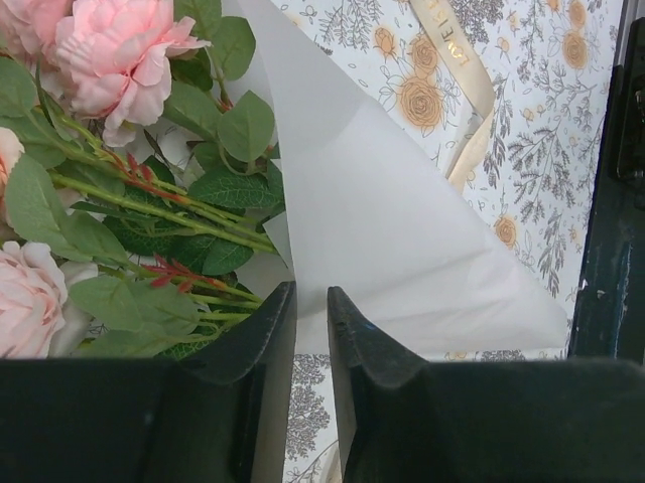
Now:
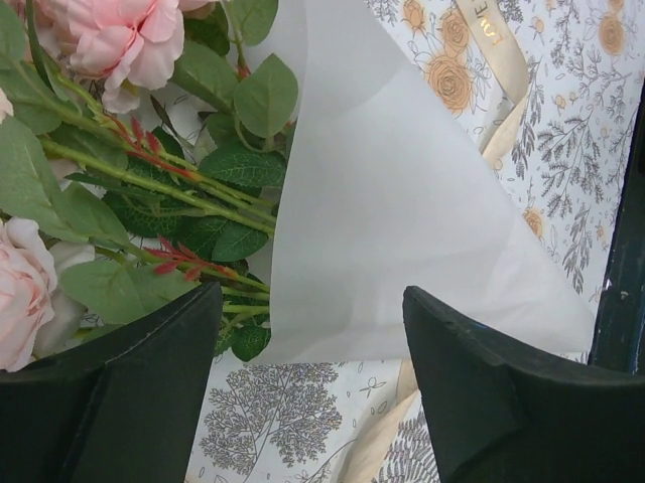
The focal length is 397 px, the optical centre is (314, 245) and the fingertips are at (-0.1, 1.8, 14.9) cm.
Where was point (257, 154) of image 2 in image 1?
[241, 177]
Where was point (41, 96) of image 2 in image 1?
[48, 137]
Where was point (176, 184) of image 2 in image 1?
[169, 207]
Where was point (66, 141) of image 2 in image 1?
[69, 173]
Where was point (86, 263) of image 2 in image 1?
[90, 279]
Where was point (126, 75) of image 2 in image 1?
[124, 117]
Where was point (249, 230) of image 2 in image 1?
[235, 246]
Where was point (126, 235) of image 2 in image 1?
[125, 254]
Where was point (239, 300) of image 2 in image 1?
[230, 308]
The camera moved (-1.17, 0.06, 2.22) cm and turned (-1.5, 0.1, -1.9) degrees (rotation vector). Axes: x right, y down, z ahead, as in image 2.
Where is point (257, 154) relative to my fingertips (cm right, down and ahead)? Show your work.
In image 1: (241, 177)
Lens distortion: small
Without the rotation = (241, 177) rotated by (1.5, -0.1, 1.9) degrees = (242, 164)
Shift in x = 242 - 257 = -15 px
Pixels from centre = 242 - 314 = -72 px
Depth = (focal length · move right - pixels from centre · move ahead) / shift = (397 · (-1.17) - (-72) · 2.22) / (-15) = (-464.49 - (-159.84)) / (-15) = -304.65 / (-15) = 20.3 cm
Right of the camera = (x - centre x) · depth / focal length = (257 - 314) · 20.3 / 397 = -2.9 cm
Down from the camera = (y - centre y) · depth / focal length = (154 - 245) · 20.3 / 397 = -4.7 cm
Offset = (right, down, depth) - fingertips = (-2.9, -4.7, 20.3) - (-0.1, 1.8, 14.9) = (-2.8, -6.5, 5.4) cm
If I closed now, would that point be between the fingertips? no
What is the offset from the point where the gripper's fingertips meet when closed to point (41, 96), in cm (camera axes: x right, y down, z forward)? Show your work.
In image 1: (48, 137)
Lens distortion: small
Without the rotation = (48, 137) rotated by (1.5, -0.1, 1.9) degrees = (49, 117)
Shift in y = 117 - 96 = 21 px
Pixels from centre = 117 - 245 = -128 px
Depth = (focal length · move down - pixels from centre · move ahead) / shift = (397 · 0.06 - (-128) · 2.22) / 21 = (23.82 - (-284.16)) / 21 = 307.98 / 21 = 14.7 cm
Right of the camera ≈ -10.3 cm
Down from the camera ≈ -5.6 cm
Offset = (right, down, depth) - fingertips = (-10.3, -5.6, 14.7) - (-0.1, 1.8, 14.9) = (-10.2, -7.4, -0.2) cm
If I closed now, would that point be between the fingertips? no
